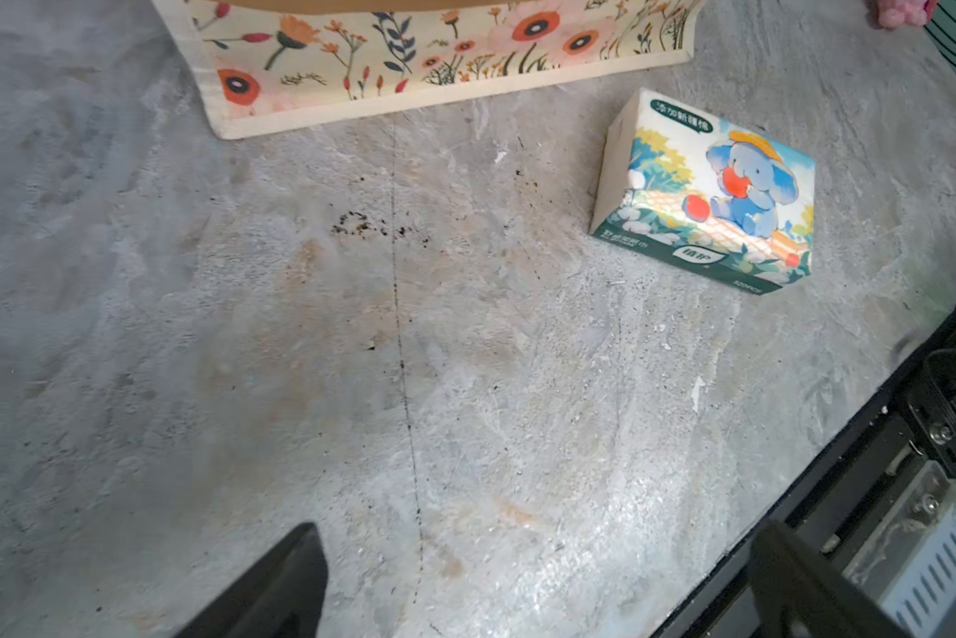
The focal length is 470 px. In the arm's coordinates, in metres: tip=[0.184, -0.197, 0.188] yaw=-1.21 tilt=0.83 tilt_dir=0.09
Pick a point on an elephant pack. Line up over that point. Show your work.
Elephant pack: at (696, 205)
Where the gripper would land: (446, 472)
Offset right in the picture: about 0.142 m
Offset up in the picture: about 0.147 m
Picture right, in the arm's axes = (cos(yaw), sin(yaw)) = (cos(-1.21), sin(-1.21)) = (0.353, -0.936)
Picture up, in the arm's axes = (-sin(yaw), cos(yaw)) = (0.936, 0.353)
Move = offset right * picture right + offset up * picture up = 0.142 * (0.353, -0.936) + 0.147 * (0.936, 0.353) = (0.188, -0.081) m
New position = tip + move = (0.184, -0.197) + (0.188, -0.081) = (0.372, -0.278) m
Length of the move = sqrt(0.188^2 + (-0.081)^2) = 0.205 m
Already lined up (within 0.02 m)? 0.205 >= 0.02, so no
